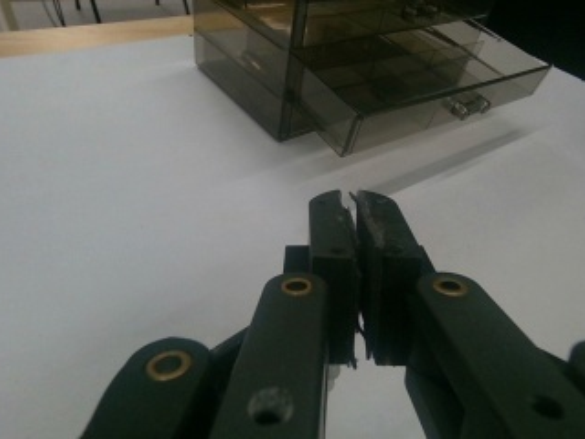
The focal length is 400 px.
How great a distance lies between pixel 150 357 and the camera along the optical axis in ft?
0.20

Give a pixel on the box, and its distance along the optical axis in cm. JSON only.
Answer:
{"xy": [351, 70], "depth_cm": 29.2}

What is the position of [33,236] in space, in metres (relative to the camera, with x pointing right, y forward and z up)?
(-0.138, 0.217, -0.009)

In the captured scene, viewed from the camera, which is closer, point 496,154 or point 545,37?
point 496,154

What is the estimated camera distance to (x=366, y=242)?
89 millimetres

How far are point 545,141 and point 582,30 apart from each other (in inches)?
30.29

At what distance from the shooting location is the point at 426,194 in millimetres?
281

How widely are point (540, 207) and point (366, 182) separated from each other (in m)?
0.13

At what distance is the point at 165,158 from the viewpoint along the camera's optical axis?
27.5cm

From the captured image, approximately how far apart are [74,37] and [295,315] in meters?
0.47

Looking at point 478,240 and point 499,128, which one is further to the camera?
point 499,128

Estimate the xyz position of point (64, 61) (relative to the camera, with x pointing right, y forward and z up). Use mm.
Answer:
(-197, 349, 137)

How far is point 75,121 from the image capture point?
29.3 centimetres

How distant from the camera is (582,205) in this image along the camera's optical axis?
29.6 cm

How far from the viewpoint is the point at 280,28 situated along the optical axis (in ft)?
0.82

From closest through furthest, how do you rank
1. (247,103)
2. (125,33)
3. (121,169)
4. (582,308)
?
1. (582,308)
2. (121,169)
3. (247,103)
4. (125,33)

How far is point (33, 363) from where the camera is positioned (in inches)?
6.74

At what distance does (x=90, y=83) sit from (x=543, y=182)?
1.241 feet
